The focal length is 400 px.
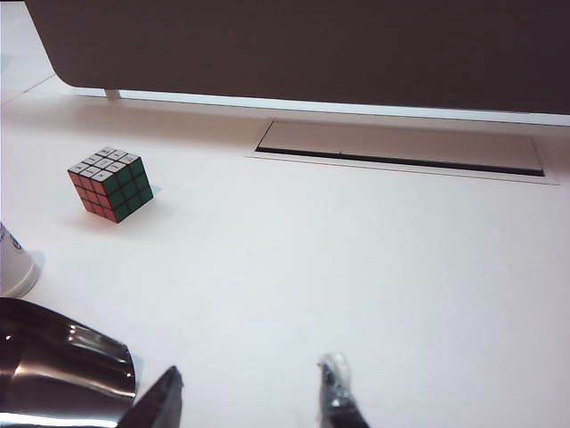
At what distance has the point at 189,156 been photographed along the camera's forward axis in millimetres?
575

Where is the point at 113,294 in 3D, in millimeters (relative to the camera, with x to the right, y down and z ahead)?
(-167, 78, 385)

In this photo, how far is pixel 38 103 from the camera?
29.52 inches

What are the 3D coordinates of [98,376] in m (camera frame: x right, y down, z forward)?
(-0.143, 0.122, 0.304)

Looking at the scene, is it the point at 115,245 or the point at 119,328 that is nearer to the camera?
the point at 119,328

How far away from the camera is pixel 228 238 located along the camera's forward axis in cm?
43.6

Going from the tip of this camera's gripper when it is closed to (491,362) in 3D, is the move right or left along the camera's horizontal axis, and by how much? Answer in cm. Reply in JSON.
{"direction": "right", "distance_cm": 16.2}

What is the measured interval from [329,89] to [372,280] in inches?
13.55

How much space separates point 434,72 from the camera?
562 mm

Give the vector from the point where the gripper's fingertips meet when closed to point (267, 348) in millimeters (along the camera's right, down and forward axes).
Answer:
(-9, 74, 236)

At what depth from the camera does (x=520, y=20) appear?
49.3 centimetres

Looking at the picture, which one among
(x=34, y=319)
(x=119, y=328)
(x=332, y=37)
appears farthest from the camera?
(x=332, y=37)

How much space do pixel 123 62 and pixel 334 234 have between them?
1.608ft

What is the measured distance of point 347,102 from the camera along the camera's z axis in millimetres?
625

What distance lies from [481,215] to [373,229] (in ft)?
0.392

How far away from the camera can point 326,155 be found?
55.6 cm

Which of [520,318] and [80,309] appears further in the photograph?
[80,309]

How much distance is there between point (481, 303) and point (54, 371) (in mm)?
348

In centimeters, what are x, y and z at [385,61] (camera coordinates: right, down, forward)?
(13.3, -21.1, 56.8)

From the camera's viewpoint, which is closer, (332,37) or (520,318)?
(520,318)

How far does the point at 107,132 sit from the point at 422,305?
1.779 feet

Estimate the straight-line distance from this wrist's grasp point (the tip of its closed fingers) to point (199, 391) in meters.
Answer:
0.240

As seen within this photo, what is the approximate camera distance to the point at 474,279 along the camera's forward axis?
37.4 cm

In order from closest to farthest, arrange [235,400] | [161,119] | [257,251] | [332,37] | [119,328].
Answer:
[235,400] < [119,328] < [257,251] < [332,37] < [161,119]

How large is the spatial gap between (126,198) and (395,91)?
0.397m

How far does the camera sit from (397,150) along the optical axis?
55.5 cm

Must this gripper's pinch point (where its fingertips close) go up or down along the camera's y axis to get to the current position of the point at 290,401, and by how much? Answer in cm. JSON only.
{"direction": "down", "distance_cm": 10.1}
